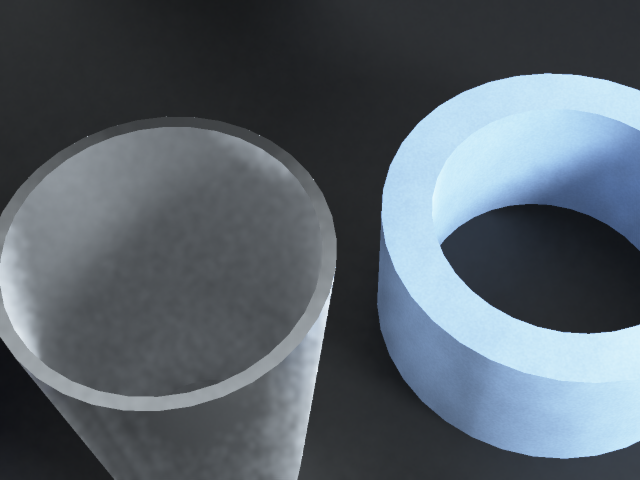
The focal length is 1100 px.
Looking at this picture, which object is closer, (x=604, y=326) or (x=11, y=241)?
(x=11, y=241)

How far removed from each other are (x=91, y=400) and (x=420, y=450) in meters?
0.134

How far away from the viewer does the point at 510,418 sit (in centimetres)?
30.1

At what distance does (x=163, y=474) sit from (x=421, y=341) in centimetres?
8.7

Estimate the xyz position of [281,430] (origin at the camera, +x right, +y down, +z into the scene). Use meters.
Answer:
(-0.009, 0.043, 0.251)

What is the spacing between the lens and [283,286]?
27.4 centimetres

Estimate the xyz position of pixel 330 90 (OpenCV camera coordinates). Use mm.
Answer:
(4, -54, 396)

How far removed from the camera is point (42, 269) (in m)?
0.250

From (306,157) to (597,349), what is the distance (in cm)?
13.6

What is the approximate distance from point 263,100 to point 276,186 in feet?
0.492

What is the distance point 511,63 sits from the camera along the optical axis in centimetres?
40.2

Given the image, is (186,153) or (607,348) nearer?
(186,153)

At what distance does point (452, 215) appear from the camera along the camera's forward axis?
1.152ft

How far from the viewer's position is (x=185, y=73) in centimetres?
40.2

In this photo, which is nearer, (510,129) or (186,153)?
(186,153)

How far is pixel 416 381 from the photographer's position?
0.322 meters

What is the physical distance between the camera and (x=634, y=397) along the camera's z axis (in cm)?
28.7

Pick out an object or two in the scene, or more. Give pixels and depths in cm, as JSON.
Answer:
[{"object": "cup", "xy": [172, 297], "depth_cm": 29.5}]
